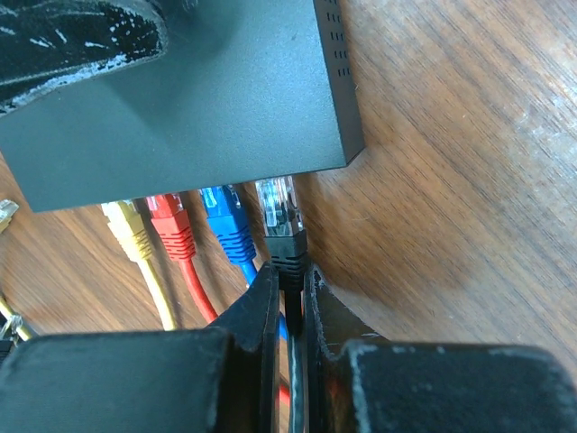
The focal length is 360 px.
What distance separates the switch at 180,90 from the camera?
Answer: 11.0cm
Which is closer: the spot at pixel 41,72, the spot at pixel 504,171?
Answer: the spot at pixel 41,72
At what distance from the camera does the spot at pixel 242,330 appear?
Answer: 7.7cm
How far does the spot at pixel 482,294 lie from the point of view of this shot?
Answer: 12.8cm
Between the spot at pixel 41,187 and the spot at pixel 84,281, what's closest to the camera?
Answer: the spot at pixel 41,187
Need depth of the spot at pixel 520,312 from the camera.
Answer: 12.5cm
